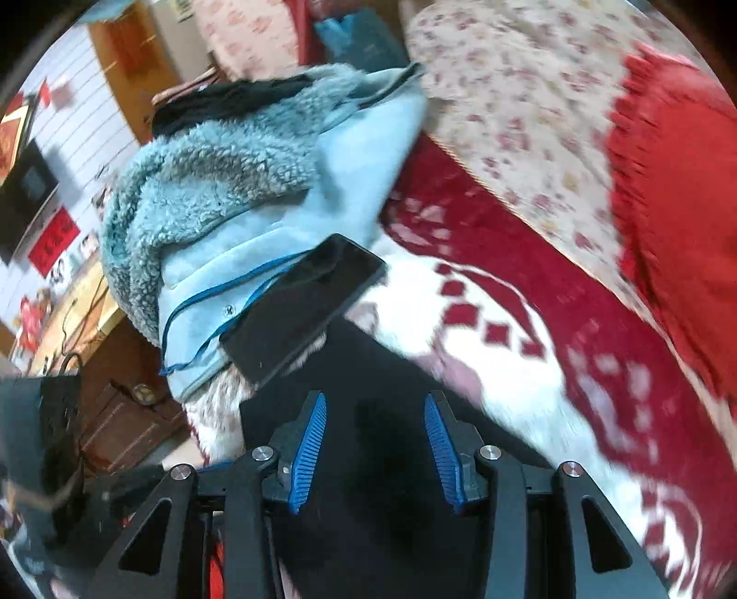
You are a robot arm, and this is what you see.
The distance from the camera to the black pants @ column 378, row 484 is 12.7 cm.
The surface at column 598, row 217 appears at a camera distance of 26.1 cm.
From the viewpoint of this photo, the surface at column 572, row 205 is 28.6 cm away.
From the viewpoint of this photo, the surface at column 386, row 454 is 13.4 cm away.
The front-to-back separation from the surface at column 340, row 276 back to the surface at column 155, row 338 is 5.5 cm.
Relative to the camera, the surface at column 434, row 181 sits at a depth of 29.7 cm.
